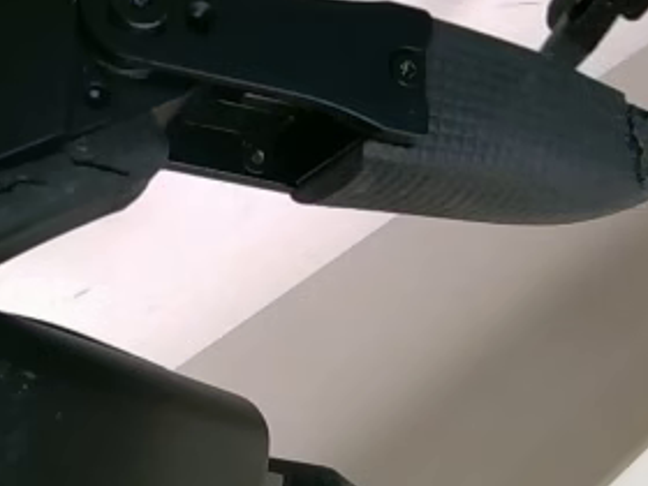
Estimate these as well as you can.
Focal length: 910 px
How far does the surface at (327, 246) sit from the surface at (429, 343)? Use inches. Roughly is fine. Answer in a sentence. The distance of the surface at (429, 343) from the surface at (327, 246) is about 12 inches.
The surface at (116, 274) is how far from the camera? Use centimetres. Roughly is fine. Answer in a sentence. The surface at (116, 274) has a depth from the camera of 51 centimetres.
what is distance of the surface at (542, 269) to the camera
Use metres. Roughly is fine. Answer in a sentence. In camera coordinates, the surface at (542, 269) has a depth of 1.01 metres.
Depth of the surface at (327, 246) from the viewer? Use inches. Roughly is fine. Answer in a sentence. Along the camera's viewing axis, the surface at (327, 246) is 28 inches out.
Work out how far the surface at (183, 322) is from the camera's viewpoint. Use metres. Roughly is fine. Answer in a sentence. The surface at (183, 322) appears at a camera distance of 0.64 metres.
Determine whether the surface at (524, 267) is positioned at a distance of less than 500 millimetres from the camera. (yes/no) no
